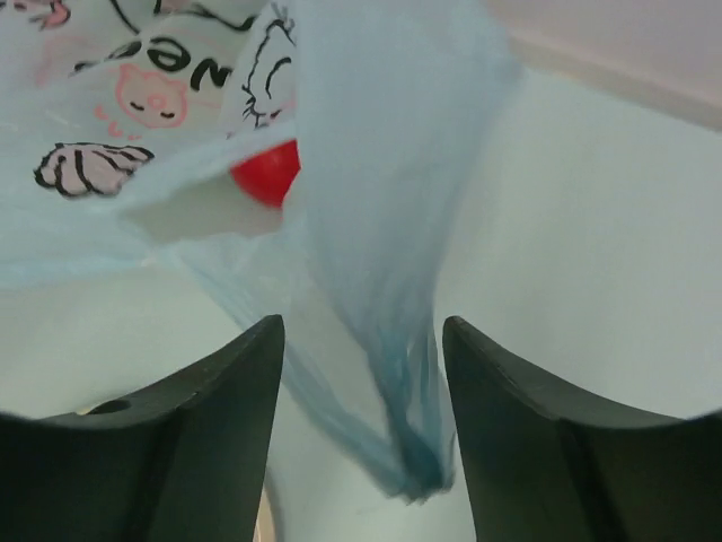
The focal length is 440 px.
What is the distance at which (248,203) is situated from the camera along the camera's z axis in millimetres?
397

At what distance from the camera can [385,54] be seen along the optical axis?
1.363 feet

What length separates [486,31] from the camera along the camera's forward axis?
0.419 m

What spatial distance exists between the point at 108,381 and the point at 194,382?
312 millimetres

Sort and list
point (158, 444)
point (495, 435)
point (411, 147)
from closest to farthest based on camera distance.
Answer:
1. point (158, 444)
2. point (495, 435)
3. point (411, 147)

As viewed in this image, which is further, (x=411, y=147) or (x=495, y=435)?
(x=411, y=147)

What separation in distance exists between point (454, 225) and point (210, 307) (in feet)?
0.705

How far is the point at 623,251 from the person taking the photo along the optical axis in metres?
0.380

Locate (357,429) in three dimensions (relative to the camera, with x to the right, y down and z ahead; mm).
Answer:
(-4, 121, 341)

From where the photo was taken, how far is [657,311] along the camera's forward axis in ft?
1.206

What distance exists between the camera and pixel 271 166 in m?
0.375

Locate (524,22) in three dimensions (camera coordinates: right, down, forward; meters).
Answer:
(0.145, -0.224, 0.398)

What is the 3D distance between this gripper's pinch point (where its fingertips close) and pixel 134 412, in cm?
8.6

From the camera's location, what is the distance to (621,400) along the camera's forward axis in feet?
1.148

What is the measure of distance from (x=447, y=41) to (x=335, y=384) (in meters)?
0.335

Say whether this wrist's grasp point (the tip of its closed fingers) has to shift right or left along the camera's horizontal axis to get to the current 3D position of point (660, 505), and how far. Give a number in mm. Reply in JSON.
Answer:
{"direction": "right", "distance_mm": 32}

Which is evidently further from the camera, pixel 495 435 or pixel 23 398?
pixel 23 398

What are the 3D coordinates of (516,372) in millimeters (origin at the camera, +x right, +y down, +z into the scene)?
(33, 22, 95)

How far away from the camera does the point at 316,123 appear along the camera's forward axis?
39.0 centimetres

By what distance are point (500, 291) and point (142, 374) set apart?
29.4cm

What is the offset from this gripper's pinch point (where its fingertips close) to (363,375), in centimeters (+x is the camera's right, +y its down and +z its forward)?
(0.2, 6.5, 20.3)

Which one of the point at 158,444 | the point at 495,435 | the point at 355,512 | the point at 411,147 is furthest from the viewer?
the point at 411,147

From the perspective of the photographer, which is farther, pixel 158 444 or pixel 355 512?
pixel 355 512

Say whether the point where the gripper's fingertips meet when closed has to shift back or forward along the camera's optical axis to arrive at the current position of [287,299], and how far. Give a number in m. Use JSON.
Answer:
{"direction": "forward", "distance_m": 0.215}

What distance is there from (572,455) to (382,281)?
311 mm

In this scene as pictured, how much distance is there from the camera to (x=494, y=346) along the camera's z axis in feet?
0.366
